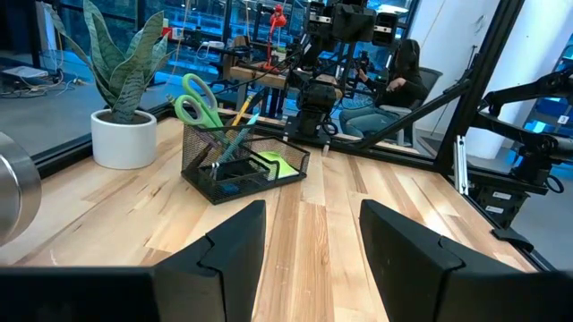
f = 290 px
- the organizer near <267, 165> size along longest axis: 23.0 cm
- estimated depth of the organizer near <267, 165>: 52.8 cm
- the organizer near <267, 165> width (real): 11.5 cm
